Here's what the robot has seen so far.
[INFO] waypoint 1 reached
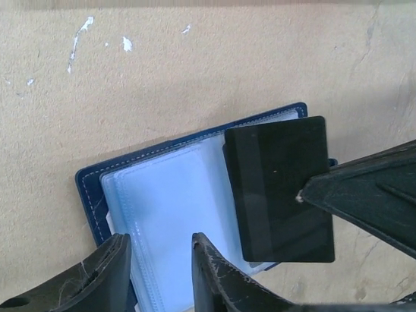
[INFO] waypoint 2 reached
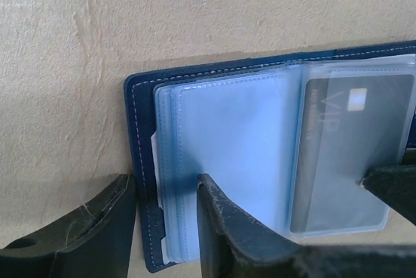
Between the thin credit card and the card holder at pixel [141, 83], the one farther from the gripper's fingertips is the thin credit card.
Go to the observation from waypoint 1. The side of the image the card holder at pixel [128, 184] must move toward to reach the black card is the right.
